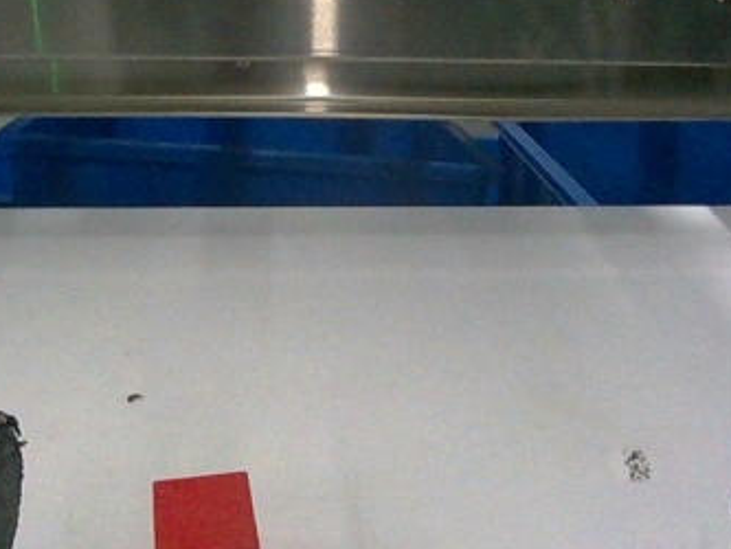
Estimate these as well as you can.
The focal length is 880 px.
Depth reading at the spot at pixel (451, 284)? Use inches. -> approx. 19.8 inches
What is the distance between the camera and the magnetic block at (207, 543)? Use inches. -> approx. 11.4 inches
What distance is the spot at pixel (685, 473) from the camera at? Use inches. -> approx. 15.1 inches
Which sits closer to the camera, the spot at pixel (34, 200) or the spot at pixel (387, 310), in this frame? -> the spot at pixel (387, 310)
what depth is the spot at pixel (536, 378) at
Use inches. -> approx. 17.1 inches
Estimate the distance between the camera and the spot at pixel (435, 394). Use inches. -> approx. 16.5 inches
